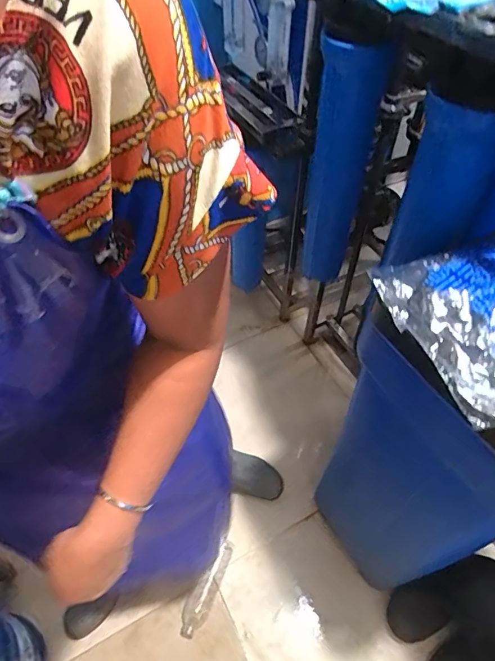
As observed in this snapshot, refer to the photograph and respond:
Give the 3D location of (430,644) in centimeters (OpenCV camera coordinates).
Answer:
(41.1, 70.6, 96.7)

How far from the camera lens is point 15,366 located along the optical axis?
0.273 meters

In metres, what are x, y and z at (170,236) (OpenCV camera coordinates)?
(-0.044, -0.054, 0.245)

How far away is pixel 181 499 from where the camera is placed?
0.852 metres

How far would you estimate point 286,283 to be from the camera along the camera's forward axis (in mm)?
1585

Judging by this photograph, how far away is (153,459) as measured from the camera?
39.5cm

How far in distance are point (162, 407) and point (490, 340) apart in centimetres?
39.3

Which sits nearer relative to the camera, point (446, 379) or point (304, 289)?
point (446, 379)

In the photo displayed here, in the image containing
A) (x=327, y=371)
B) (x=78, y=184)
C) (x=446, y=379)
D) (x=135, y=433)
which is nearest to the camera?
(x=78, y=184)

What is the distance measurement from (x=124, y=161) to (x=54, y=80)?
0.131ft

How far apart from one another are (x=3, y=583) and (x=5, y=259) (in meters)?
1.104

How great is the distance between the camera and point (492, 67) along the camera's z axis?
1.694 ft

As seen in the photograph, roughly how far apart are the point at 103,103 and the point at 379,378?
1.924 ft

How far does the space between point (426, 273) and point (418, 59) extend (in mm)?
308

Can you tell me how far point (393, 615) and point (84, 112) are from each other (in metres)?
1.210

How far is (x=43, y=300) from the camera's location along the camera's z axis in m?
0.239

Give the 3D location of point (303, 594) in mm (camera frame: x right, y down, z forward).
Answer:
(140, 660, 1075)

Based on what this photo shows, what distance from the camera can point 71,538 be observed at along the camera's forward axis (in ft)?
1.318

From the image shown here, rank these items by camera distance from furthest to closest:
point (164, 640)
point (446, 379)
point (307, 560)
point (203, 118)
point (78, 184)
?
1. point (307, 560)
2. point (164, 640)
3. point (446, 379)
4. point (203, 118)
5. point (78, 184)

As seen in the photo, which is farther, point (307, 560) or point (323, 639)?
point (307, 560)

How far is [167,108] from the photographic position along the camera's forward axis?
19.0 cm

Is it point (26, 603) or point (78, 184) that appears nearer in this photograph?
point (78, 184)

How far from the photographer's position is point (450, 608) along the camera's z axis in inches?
38.80
